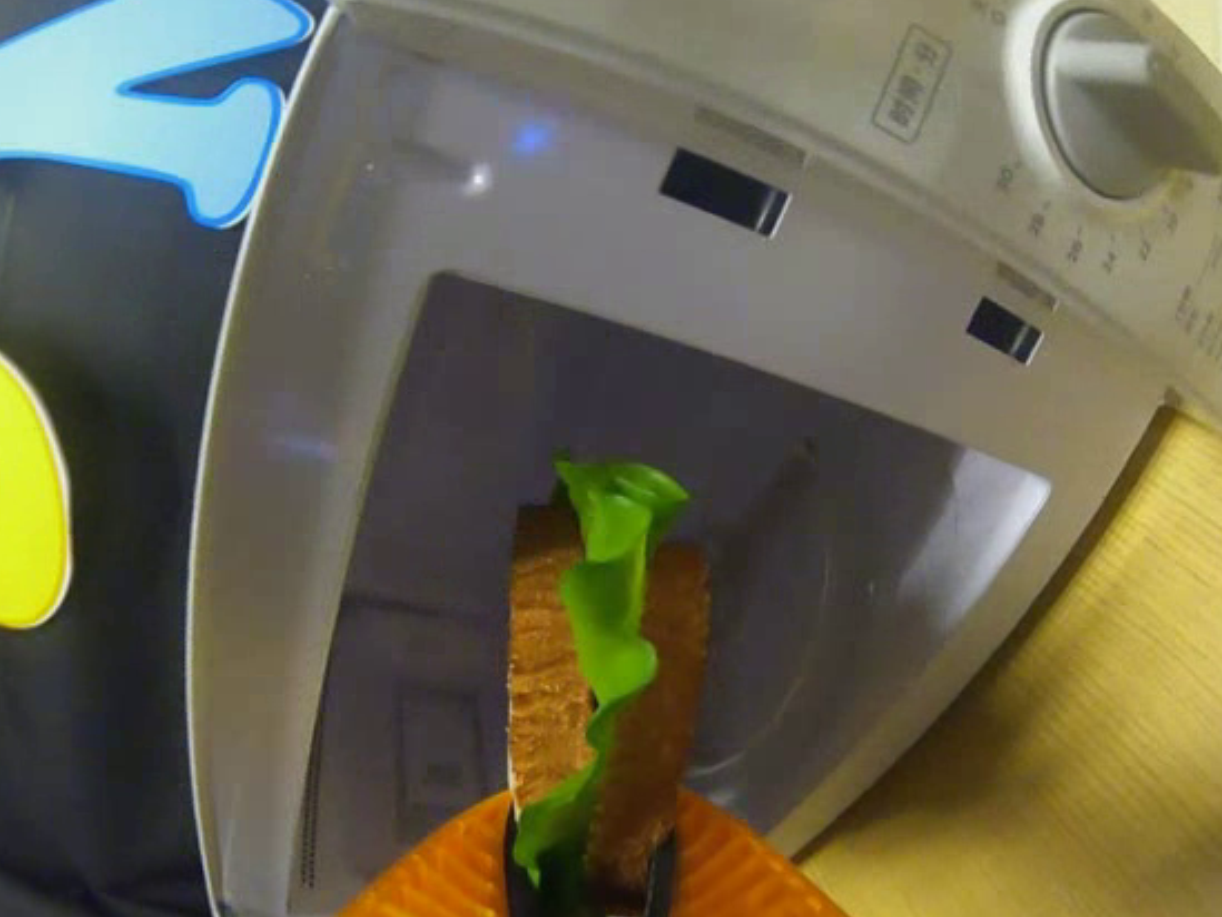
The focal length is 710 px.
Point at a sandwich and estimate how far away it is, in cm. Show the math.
Position in the image: (604, 584)
Endpoints: (509, 712), (696, 718)
Size in pixels = √((696 − 509)² + (718 − 712)²) = 187 px
True size ≈ 3.0 cm
Depth = focal length × true size / size in pixels = 710 × 3.0 / 187 = 11.4 cm
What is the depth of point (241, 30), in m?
0.299
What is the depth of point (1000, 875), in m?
0.181
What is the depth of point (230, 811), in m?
0.151
